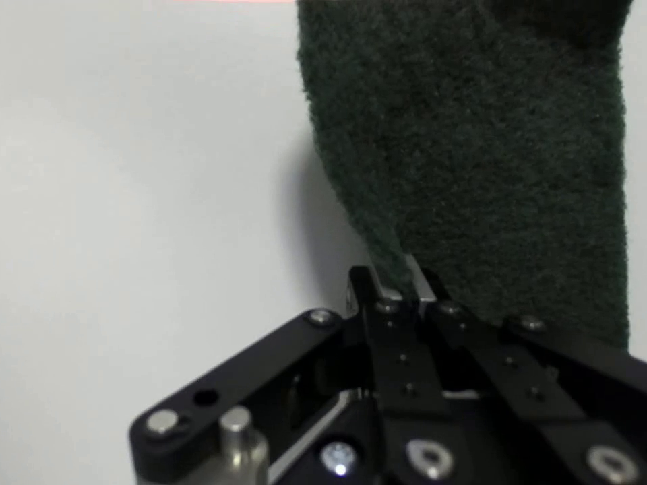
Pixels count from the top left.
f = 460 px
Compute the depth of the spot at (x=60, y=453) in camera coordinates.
17.8 cm

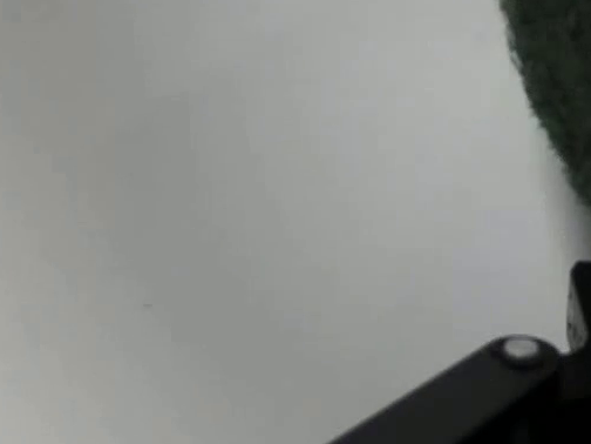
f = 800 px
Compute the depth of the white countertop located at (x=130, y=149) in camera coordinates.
19.1 cm

